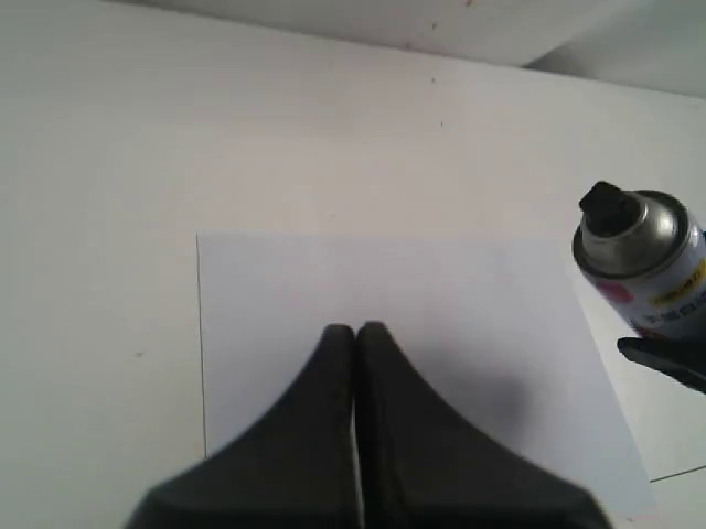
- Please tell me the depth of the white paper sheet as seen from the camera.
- 44cm
